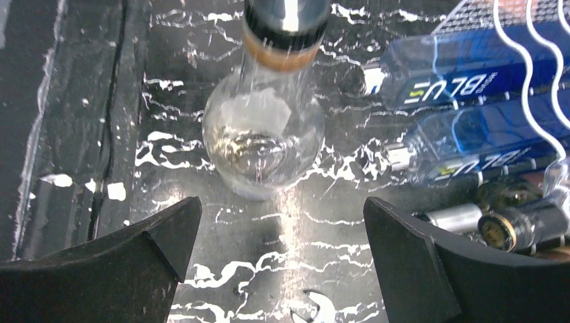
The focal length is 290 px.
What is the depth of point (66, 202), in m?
0.303
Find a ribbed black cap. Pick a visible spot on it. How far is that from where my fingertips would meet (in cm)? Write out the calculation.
Where the fingertips would meet: at (281, 201), depth ≈ 14.9 cm
Ribbed black cap: at (288, 30), depth ≈ 9.0 cm
Ahead = object depth − fingertip depth = 9.0 − 14.9 = -5.9 cm
Right of the fingertips ≈ 0.3 cm
Down from the fingertips ≈ -6.1 cm
Distance = √(ahead² + right² + down²) = √((-5.9)² + 0.3² + (-6.1)²) = 8.5 cm
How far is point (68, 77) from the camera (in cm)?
32.9
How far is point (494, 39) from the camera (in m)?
0.325
